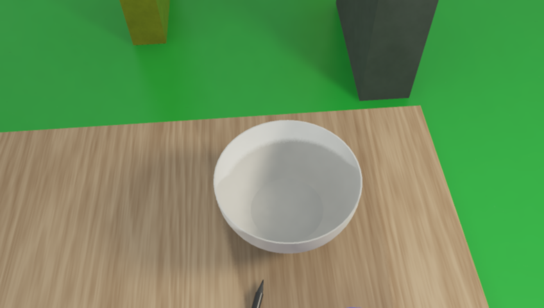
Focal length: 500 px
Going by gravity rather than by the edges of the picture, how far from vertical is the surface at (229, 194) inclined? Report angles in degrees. 33 degrees
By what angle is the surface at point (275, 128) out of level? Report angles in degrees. 86 degrees
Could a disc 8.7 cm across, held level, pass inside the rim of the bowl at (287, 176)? yes
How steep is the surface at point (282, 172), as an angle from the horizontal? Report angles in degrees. 40 degrees
